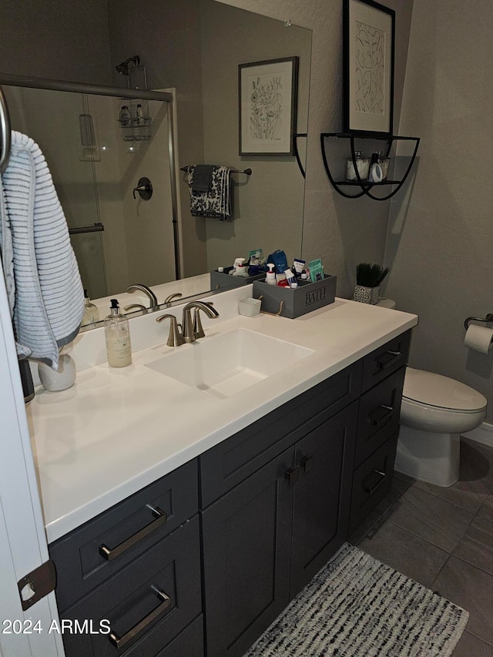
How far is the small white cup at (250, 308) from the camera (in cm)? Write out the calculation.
Edges: (238, 307), (260, 307)
Actual size ≈ 8.5 cm
Apparent size = 260 − 238 = 22 px
Focal length ≈ 500 px
Distance from the camera = focal length × actual size ÷ apparent size = 500 × 8.5 ÷ 22 = 193.2 cm
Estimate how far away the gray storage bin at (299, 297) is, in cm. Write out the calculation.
Edges: (253, 297), (336, 292)
Actual size ≈ 31.4 cm
Apparent size = √((336 − 253)² + (297 − 292)²) = 83 px
Distance from the camera = focal length × actual size ÷ apparent size = 500 × 31.4 ÷ 83 = 189.2 cm
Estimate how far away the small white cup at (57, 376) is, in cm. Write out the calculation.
Edges: (61, 354), (61, 391)
Actual size ≈ 9.2 cm
Apparent size = 391 − 354 = 37 px
Distance from the camera = focal length × actual size ÷ apparent size = 500 × 9.2 ÷ 37 = 124.3 cm
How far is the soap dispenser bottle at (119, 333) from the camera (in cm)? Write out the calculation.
Edges: (113, 298), (120, 368)
Actual size ≈ 19.4 cm
Apparent size = √((120 − 113)² + (368 − 298)²) = 70 px
Distance from the camera = focal length × actual size ÷ apparent size = 500 × 19.4 ÷ 70 = 138.6 cm
